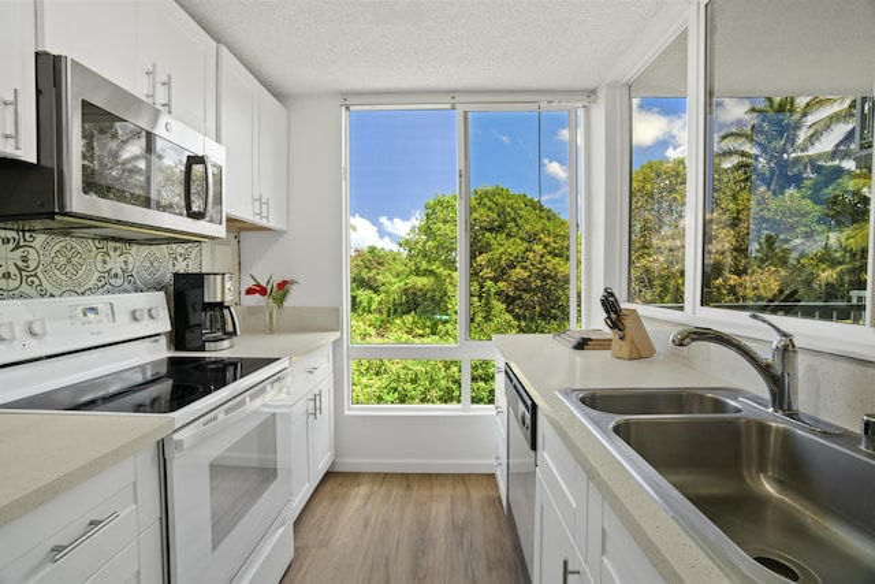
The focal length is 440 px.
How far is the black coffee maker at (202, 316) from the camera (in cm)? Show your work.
Endpoints: (205, 272), (205, 350)
Real size ≈ 34.3 cm
Size in pixels = 350 - 272 = 78 px
Depth = focal length × real size / size in pixels = 440 × 34.3 / 78 = 193.5 cm
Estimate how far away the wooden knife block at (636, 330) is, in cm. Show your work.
Endpoints: (633, 308), (633, 359)
Real size ≈ 20.4 cm
Size in pixels = 359 - 308 = 51 px
Depth = focal length × real size / size in pixels = 440 × 20.4 / 51 = 176.0 cm
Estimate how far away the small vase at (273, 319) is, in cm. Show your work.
Endpoints: (271, 301), (274, 333)
Real size ≈ 18.8 cm
Size in pixels = √((274 - 271)² + (333 - 301)²) = 32 px
Depth = focal length × real size / size in pixels = 440 × 18.8 / 32 = 258.5 cm
